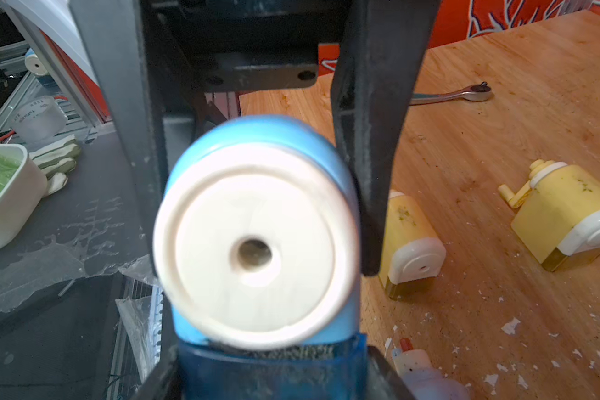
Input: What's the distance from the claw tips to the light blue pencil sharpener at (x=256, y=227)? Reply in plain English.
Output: Distance from the fingertips to the light blue pencil sharpener: 2.0 inches.
